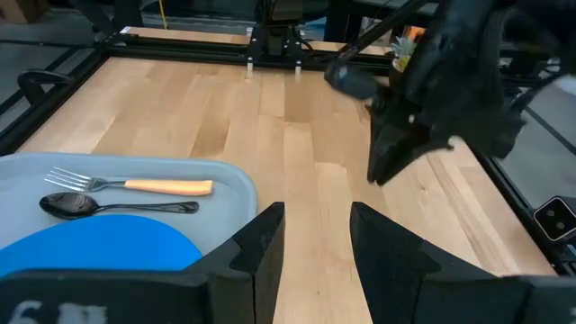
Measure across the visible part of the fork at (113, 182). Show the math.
Physical size ≈ 22.3 cm
Opposite edges: (45, 177), (211, 191)
Apparent size = √((211 − 45)² + (191 − 177)²) = 167 px
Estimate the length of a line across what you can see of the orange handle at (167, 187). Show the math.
Physical size ≈ 11.1 cm
Opposite edges: (126, 187), (211, 187)
Apparent size = 211 − 126 = 85 px
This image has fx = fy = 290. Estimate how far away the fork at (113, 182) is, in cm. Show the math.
Distance = focal length × physical size / apparent size = 290 × 22.3 / 167 = 38.7 cm
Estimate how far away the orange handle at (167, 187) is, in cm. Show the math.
Distance = focal length × physical size / apparent size = 290 × 11.1 / 85 = 37.9 cm
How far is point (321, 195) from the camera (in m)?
0.410
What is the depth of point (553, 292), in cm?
3.3
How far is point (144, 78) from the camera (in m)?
0.597
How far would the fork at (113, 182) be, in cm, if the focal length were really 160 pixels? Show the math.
Distance = focal length × physical size / apparent size = 160 × 22.3 / 167 = 21.4 cm
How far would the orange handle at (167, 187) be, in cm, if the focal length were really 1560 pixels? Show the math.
Distance = focal length × physical size / apparent size = 1560 × 11.1 / 85 = 203.7 cm
